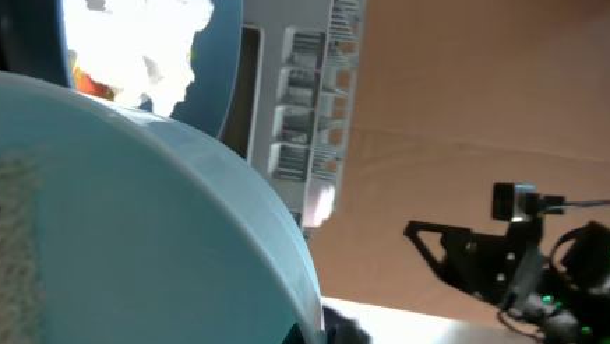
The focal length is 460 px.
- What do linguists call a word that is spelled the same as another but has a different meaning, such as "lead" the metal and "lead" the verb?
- Such a word is called a homograph.
- Farther one, pixel (232, 301) or pixel (550, 141)?
- Pixel (550, 141).
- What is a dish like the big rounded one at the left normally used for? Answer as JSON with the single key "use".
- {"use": "holding or serving food"}
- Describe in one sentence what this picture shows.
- A tilted close-up view shows pale blue rounded dishware beside a grey slatted rack, with a brown surface behind and black robotic equipment with cables and small green lights at the right.
- Tell me the distance from the viewpoint to the dish located at (147, 255).
- Approximately 12.4 cm.
